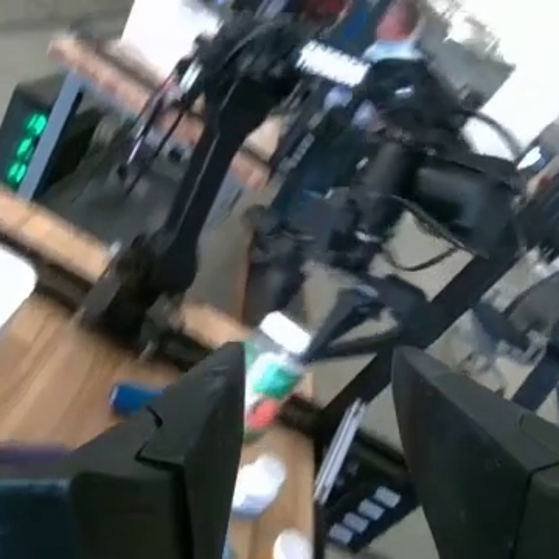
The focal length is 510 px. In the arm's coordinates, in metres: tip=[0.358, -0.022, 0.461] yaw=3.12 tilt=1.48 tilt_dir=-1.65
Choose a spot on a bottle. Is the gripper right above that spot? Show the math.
Bottle: pixel (277, 370)
Spot straight below the gripper: below the image
Gap right in the image: about 0.095 m
Gap up in the image: about 0.273 m
Image right, in the arm's axes = (cos(yaw), sin(yaw)) = (cos(3.12), sin(3.12)) = (-1.000, 0.022)
Image up, in the arm's axes = (-sin(yaw), cos(yaw)) = (-0.022, -1.000)
Move = gap right * image right + gap up * image up = 0.095 * (-1.000, 0.022) + 0.273 * (-0.022, -1.000) = (-0.101, -0.271) m
Goal = tip + move = (0.358, -0.022) + (-0.101, -0.271) = (0.257, -0.293) m
Length of the move = sqrt((-0.101)^2 + (-0.271)^2) = 0.289 m
Lined up (within 0.02 m)? 0.289 >= 0.02, so no
